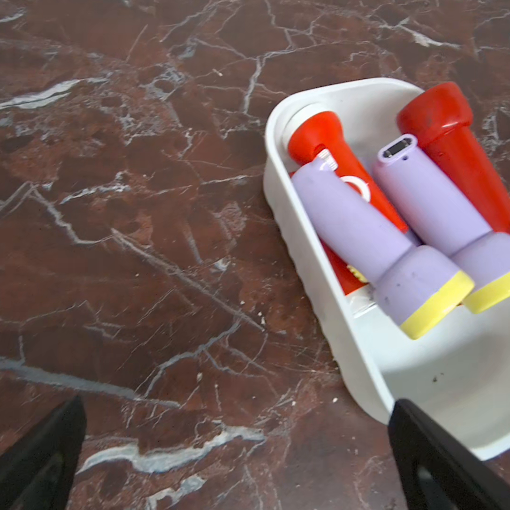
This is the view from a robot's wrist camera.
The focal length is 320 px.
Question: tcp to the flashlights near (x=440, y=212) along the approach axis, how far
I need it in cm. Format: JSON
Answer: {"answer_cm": 13.3}

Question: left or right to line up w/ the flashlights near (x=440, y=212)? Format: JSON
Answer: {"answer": "right"}

